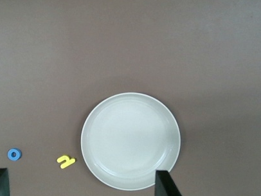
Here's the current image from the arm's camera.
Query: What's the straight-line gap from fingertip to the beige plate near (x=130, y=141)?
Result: About 36.1 cm.
